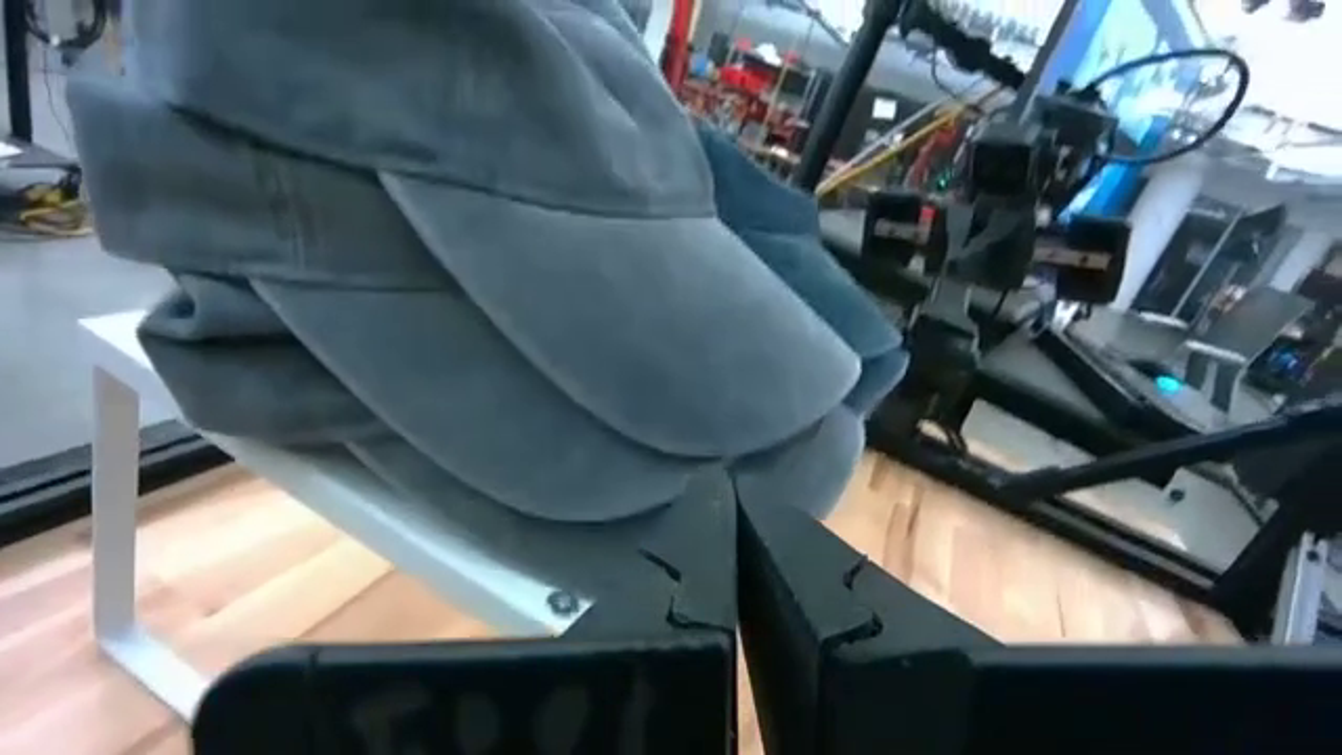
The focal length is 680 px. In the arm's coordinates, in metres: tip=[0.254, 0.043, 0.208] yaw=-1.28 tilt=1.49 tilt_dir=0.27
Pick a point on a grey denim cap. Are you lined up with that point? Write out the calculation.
Grey denim cap: at (495, 101)
Where the gripper would land, going straight down: below the image
Error right in the image ≈ -0.076 m
Error up in the image ≈ 0.116 m
Image right, in the arm's axes = (cos(yaw), sin(yaw)) = (cos(-1.28), sin(-1.28)) = (0.287, -0.958)
Image up, in the arm's axes = (-sin(yaw), cos(yaw)) = (0.958, 0.287)
Move = error right × image right + error up × image up = -0.076 × (0.287, -0.958) + 0.116 × (0.958, 0.287) = (0.089, 0.106) m
Goal = tip + move = (0.254, 0.043) + (0.089, 0.106) = (0.343, 0.149) m
Distance to move = √(0.089² + 0.106²) = 0.138 m
Lined up (within 0.02 m)? 0.138 ≥ 0.02, so no
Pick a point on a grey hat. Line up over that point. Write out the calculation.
Grey hat: at (426, 164)
Where the gripper would land, going straight down: below the image
Error right in the image ≈ -0.089 m
Error up in the image ≈ 0.104 m
Image right, in the arm's axes = (cos(yaw), sin(yaw)) = (cos(-1.28), sin(-1.28)) = (0.287, -0.958)
Image up, in the arm's axes = (-sin(yaw), cos(yaw)) = (0.958, 0.287)
Move = error right × image right + error up × image up = -0.089 × (0.287, -0.958) + 0.104 × (0.958, 0.287) = (0.074, 0.115) m
Goal = tip + move = (0.254, 0.043) + (0.074, 0.115) = (0.328, 0.158) m
Distance to move = √(0.074² + 0.115²) = 0.137 m
Lined up before the move (within 0.02 m)? 0.137 ≥ 0.02, so no
